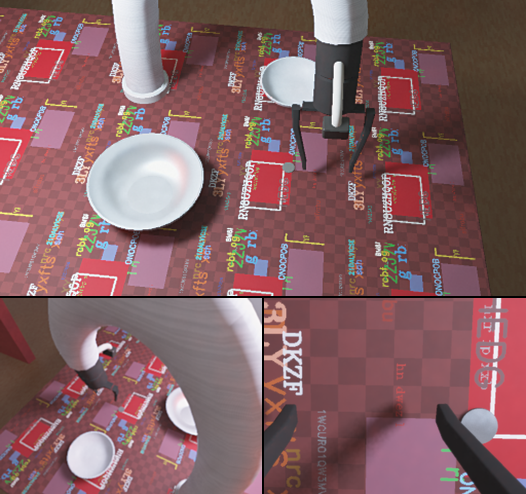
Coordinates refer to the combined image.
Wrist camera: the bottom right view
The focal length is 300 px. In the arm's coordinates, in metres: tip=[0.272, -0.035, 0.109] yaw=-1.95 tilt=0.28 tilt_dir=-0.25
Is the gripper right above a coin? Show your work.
Coin: pixel (480, 424)
Where the gripper would land: (368, 402)
Gap right in the picture ≈ 0.067 m
Gap up in the picture ≈ -0.013 m
Picture right, in the arm's axes = (cos(yaw), sin(yaw)) = (cos(-1.95), sin(-1.95)) = (-0.370, -0.929)
Picture up, in the arm's axes = (-sin(yaw), cos(yaw)) = (0.929, -0.370)
Move = gap right × picture right + gap up × picture up = 0.067 × (-0.370, -0.929) + (-0.013) × (0.929, -0.370) = (-0.037, -0.057) m
Target = tip + move = (0.272, -0.035) + (-0.037, -0.057) = (0.235, -0.092) m
Distance to move = √((-0.037)² + (-0.057)²) = 0.068 m
Lined up (within 0.02 m)? 0.068 ≥ 0.02, so no
